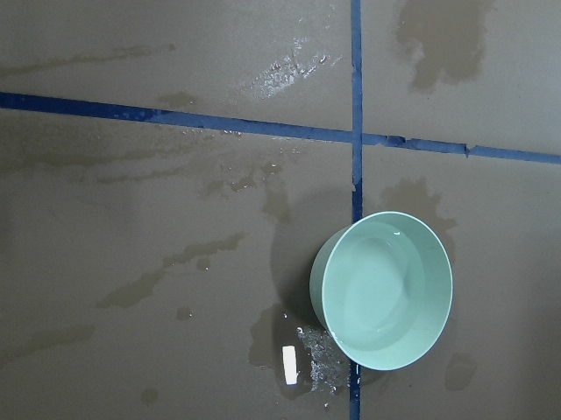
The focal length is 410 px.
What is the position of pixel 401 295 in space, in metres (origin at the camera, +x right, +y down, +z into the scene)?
(0.104, 0.072, 0.352)

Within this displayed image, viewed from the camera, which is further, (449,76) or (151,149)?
(449,76)

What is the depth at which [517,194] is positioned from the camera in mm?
423

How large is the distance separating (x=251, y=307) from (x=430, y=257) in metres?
0.155

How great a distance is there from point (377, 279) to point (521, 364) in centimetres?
20.8

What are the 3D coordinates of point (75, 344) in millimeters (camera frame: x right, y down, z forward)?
(-134, 87, 267)

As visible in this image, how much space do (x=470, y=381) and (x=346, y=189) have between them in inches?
8.94

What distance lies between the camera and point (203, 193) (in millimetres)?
301

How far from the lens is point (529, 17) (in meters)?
0.439

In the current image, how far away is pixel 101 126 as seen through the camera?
27.6 centimetres

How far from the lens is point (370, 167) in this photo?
356 mm

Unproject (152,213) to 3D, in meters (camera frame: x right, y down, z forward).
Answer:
(-0.091, 0.000, 0.287)

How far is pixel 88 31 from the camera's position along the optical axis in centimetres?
27.5

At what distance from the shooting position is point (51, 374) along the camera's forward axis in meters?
0.261

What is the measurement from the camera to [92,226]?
27.3 cm

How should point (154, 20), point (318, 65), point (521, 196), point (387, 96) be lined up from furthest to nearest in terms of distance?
point (521, 196) → point (387, 96) → point (318, 65) → point (154, 20)

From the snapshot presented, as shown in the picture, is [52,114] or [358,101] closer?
[52,114]

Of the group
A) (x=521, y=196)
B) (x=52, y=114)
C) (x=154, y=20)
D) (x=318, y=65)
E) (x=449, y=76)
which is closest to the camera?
(x=52, y=114)

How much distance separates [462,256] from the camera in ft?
1.287

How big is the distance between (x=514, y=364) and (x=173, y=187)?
379 millimetres

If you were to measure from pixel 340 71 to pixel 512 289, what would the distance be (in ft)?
0.921

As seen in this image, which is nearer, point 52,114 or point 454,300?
point 52,114

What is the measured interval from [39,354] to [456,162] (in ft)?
1.236
